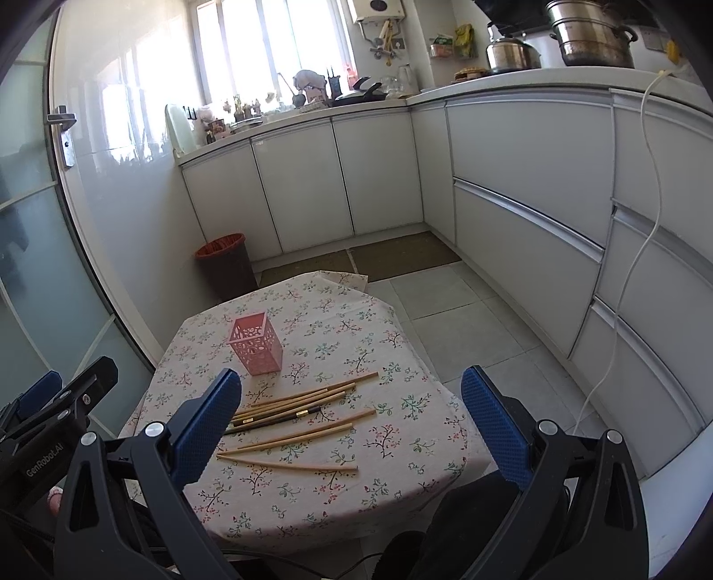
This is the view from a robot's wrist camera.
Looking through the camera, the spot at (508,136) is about 57.6 cm away.
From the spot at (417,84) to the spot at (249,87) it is 116.4 cm.
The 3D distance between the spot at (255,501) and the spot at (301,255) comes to 134.1 cm.
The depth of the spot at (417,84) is 138.9 cm.
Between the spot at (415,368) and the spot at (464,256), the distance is 89.4 cm.
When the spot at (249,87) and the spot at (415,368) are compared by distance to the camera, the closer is the spot at (415,368).
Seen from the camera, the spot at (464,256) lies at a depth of 119.8 cm.
